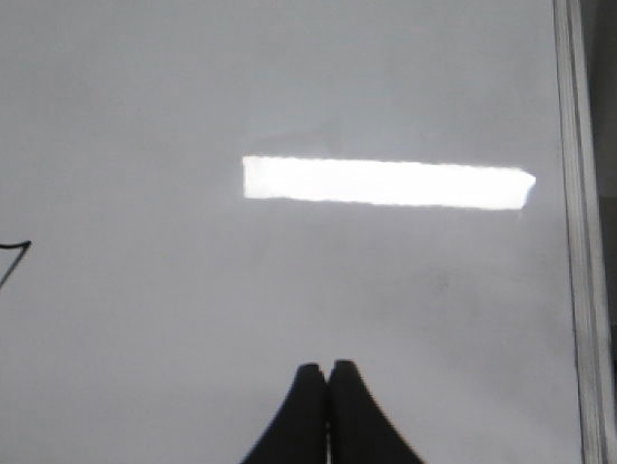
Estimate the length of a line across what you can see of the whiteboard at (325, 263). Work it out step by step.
Real size ≈ 33.8 cm
Edge pixels: (21, 263), (568, 263)
Size in the image = 568 - 21 = 547 px
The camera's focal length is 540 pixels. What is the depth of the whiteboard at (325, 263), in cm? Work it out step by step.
Depth = focal length × real size / size in the image = 540 × 33.8 / 547 = 33.4 cm
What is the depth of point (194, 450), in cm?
30.3
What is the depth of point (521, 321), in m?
0.325
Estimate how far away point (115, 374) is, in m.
0.318
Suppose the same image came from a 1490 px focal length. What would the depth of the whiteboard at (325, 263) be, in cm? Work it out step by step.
Depth = focal length × real size / size in the image = 1490 × 33.8 / 547 = 92.1 cm
